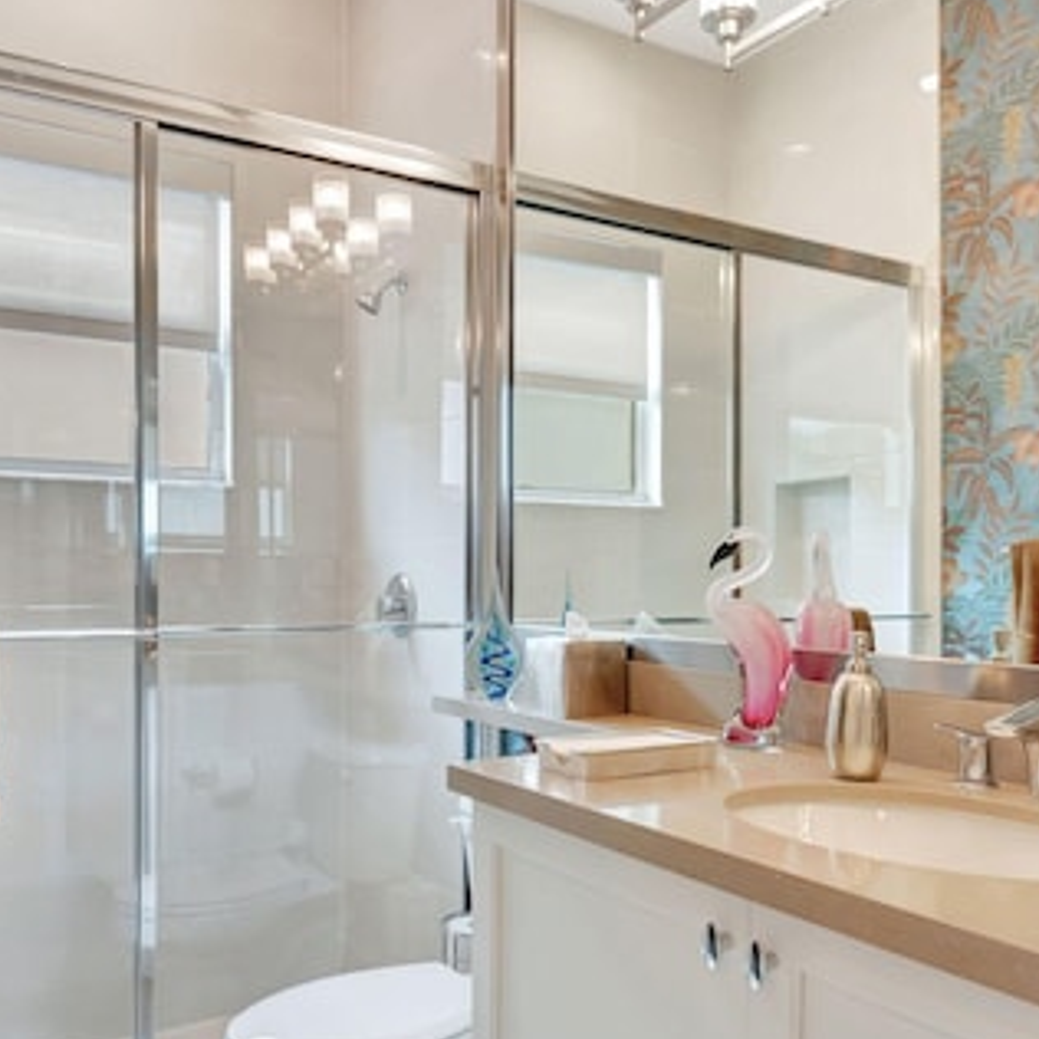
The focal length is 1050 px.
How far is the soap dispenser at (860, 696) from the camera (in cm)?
133.1
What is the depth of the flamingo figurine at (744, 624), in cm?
158.6
